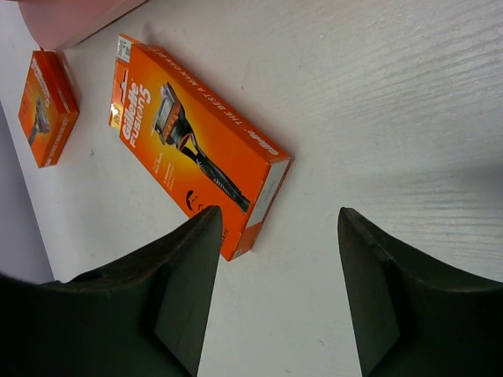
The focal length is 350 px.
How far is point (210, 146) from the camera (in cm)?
24.9
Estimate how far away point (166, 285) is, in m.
0.080
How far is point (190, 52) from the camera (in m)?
0.280
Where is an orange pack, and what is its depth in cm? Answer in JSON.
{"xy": [48, 114], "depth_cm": 47.3}
